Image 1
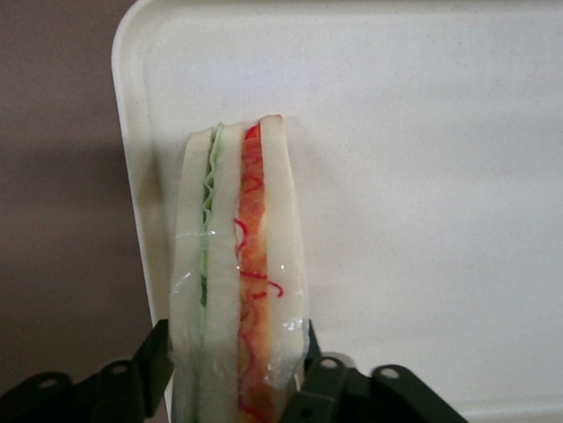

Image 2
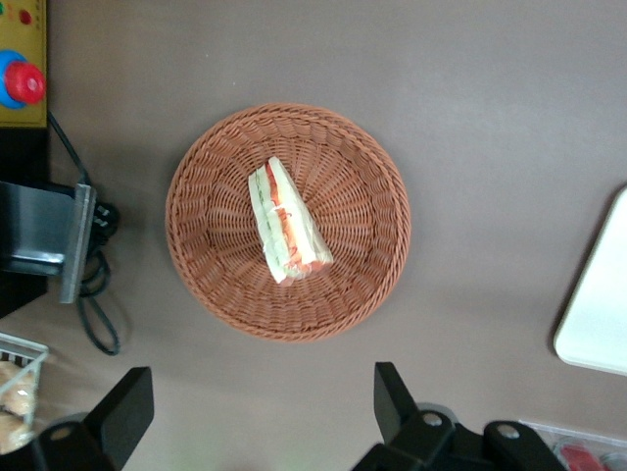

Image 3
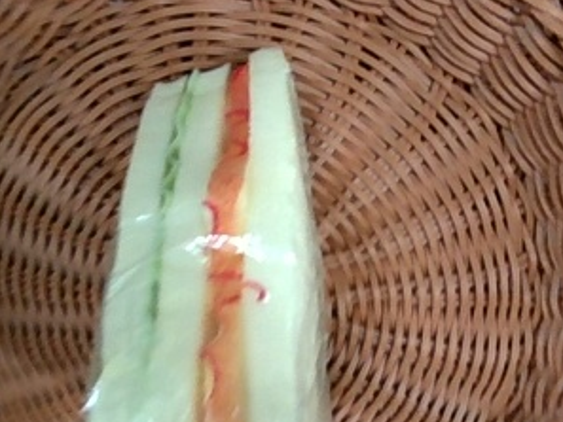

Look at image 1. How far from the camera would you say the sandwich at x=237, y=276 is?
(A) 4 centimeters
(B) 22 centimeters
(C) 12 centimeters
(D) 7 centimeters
C
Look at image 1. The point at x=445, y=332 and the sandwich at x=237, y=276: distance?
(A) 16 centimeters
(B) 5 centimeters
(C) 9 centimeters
A
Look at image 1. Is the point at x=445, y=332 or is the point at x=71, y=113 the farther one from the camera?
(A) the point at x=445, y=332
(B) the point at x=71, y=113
A
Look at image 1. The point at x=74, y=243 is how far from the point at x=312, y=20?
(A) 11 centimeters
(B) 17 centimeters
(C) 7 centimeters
B
